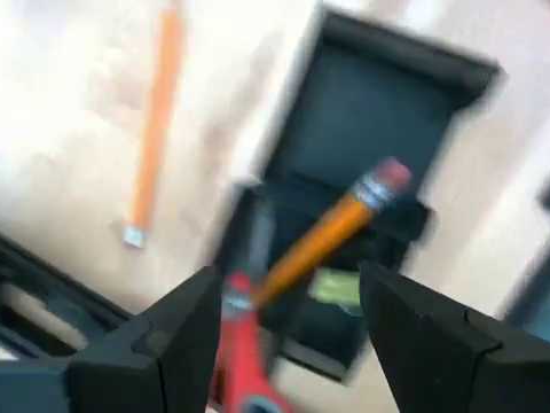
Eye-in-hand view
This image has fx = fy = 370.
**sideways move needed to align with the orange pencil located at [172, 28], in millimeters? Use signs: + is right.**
-68

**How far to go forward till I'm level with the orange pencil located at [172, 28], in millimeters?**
194

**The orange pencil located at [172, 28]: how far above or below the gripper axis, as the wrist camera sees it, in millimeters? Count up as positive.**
88

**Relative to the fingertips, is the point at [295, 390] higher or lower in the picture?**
lower

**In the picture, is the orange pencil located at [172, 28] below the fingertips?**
no

